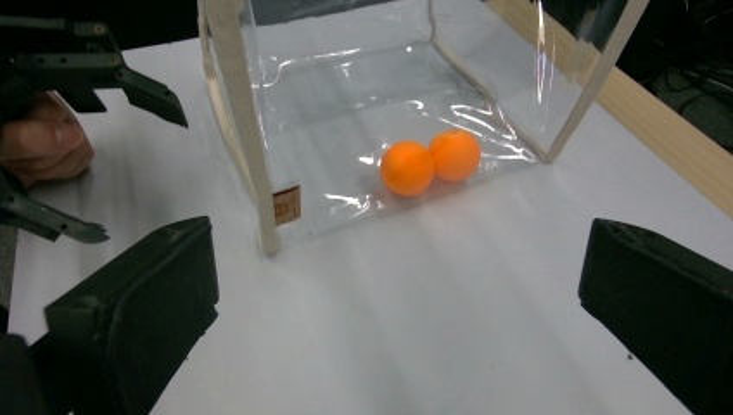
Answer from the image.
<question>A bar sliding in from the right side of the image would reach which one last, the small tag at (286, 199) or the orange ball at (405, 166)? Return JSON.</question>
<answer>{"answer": "the small tag"}</answer>
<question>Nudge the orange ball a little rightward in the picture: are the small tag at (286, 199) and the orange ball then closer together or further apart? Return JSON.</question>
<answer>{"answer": "further apart"}</answer>
